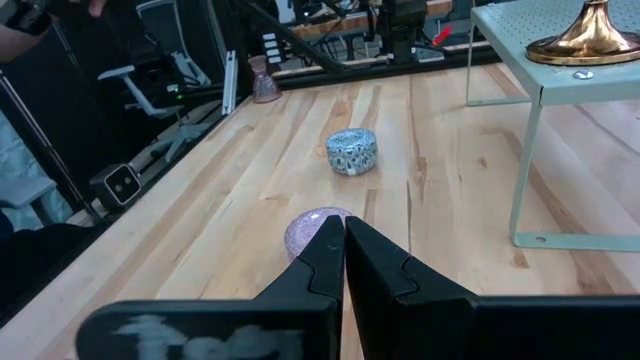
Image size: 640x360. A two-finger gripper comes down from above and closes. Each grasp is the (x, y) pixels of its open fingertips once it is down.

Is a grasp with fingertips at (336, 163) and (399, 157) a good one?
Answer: No

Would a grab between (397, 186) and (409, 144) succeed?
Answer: No

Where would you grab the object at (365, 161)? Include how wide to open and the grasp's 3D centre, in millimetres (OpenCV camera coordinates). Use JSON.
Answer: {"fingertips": [[321, 165], [386, 155]], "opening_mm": 81, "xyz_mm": [43, -22, 403]}

